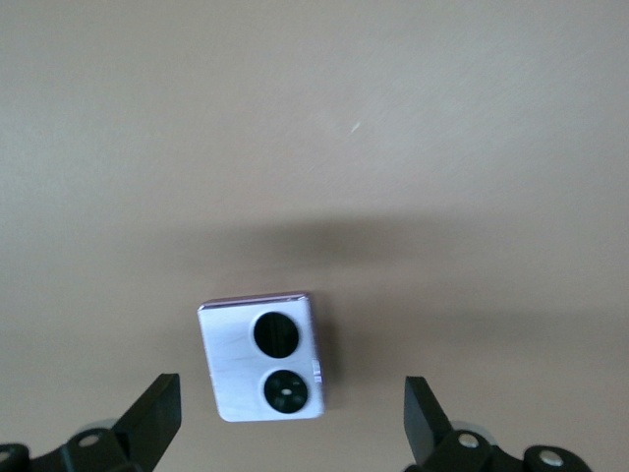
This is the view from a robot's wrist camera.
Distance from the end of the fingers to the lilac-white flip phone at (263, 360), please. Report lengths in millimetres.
90 millimetres, roughly.
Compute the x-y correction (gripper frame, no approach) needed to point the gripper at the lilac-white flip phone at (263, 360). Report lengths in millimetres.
You'd move 25 millimetres to the left and 24 millimetres down.
